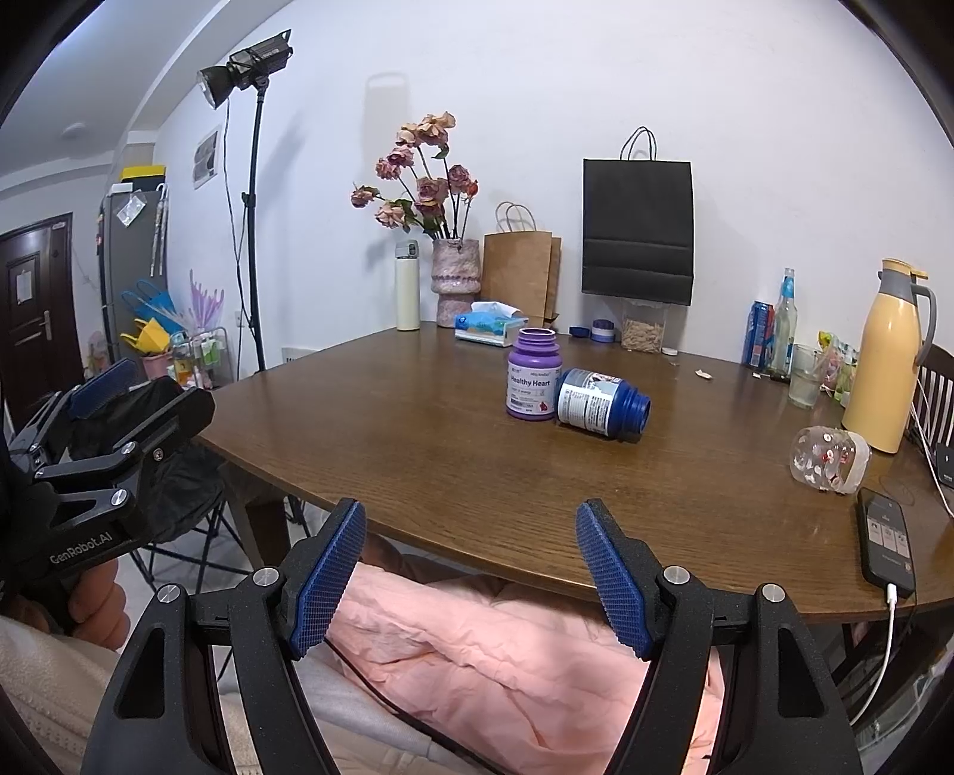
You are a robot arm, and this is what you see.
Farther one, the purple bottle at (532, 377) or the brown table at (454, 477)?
purple bottle
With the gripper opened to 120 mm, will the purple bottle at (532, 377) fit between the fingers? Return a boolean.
True
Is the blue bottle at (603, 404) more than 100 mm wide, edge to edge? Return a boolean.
False
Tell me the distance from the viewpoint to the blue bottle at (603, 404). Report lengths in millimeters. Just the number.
359
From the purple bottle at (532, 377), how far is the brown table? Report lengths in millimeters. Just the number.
154
